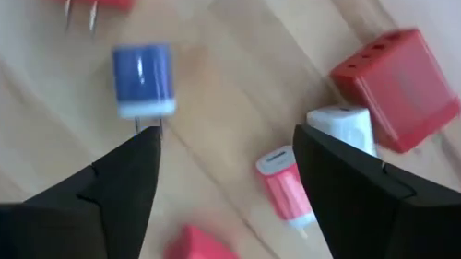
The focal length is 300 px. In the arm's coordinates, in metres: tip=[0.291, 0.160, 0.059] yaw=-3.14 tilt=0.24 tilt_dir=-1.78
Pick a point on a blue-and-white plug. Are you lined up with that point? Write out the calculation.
Blue-and-white plug: at (143, 79)
Where the gripper would land: (217, 106)
Error right in the image ≈ -0.038 m
Error up in the image ≈ 0.019 m
Image right, in the arm's axes = (cos(yaw), sin(yaw)) = (cos(-3.14), sin(-3.14)) = (-1.000, -0.002)
Image up, in the arm's axes = (-sin(yaw), cos(yaw)) = (0.002, -1.000)
Move = error right * image right + error up * image up = -0.038 * (-1.000, -0.002) + 0.019 * (0.002, -1.000) = (0.038, -0.019) m
New position = tip + move = (0.291, 0.160) + (0.038, -0.019) = (0.329, 0.141) m
Length of the move = sqrt(0.038^2 + (-0.019)^2) = 0.042 m
Lined up (within 0.02 m)? 0.042 >= 0.02, so no
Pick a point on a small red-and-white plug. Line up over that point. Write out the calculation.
Small red-and-white plug: at (287, 185)
Where the gripper would land: (217, 106)
Error right in the image ≈ 0.036 m
Error up in the image ≈ -0.039 m
Image right, in the arm's axes = (cos(yaw), sin(yaw)) = (cos(-3.14), sin(-3.14)) = (-1.000, -0.002)
Image up, in the arm's axes = (-sin(yaw), cos(yaw)) = (0.002, -1.000)
Move = error right * image right + error up * image up = 0.036 * (-1.000, -0.002) + (-0.039) * (0.002, -1.000) = (-0.036, 0.039) m
New position = tip + move = (0.291, 0.160) + (-0.036, 0.039) = (0.255, 0.199) m
Length of the move = sqrt((-0.036)^2 + 0.039^2) = 0.053 m
Lined up before moving (within 0.02 m)? 0.053 >= 0.02, so no
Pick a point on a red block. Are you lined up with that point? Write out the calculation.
Red block: at (396, 89)
Where the gripper would land: (217, 106)
Error right in the image ≈ 0.094 m
Error up in the image ≈ 0.013 m
Image right, in the arm's axes = (cos(yaw), sin(yaw)) = (cos(-3.14), sin(-3.14)) = (-1.000, -0.002)
Image up, in the arm's axes = (-sin(yaw), cos(yaw)) = (0.002, -1.000)
Move = error right * image right + error up * image up = 0.094 * (-1.000, -0.002) + 0.013 * (0.002, -1.000) = (-0.094, -0.013) m
New position = tip + move = (0.291, 0.160) + (-0.094, -0.013) = (0.197, 0.147) m
Length of the move = sqrt((-0.094)^2 + (-0.013)^2) = 0.095 m
Lined up (within 0.02 m)? 0.095 >= 0.02, so no
